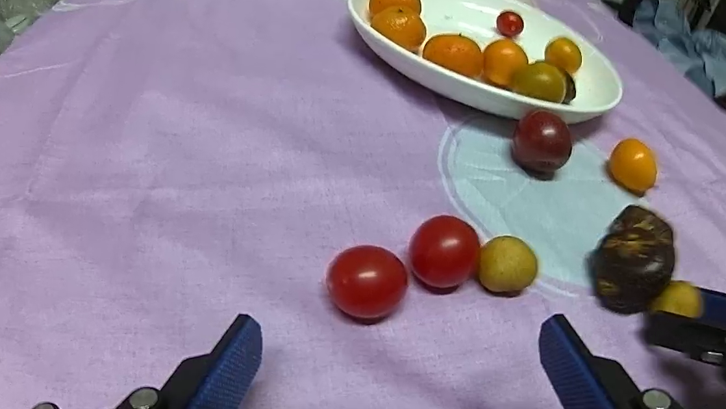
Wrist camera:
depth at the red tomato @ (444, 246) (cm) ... 16
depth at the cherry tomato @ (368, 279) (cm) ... 14
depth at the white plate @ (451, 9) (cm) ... 40
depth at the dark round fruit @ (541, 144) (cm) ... 22
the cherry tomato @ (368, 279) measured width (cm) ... 3
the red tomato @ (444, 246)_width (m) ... 0.03
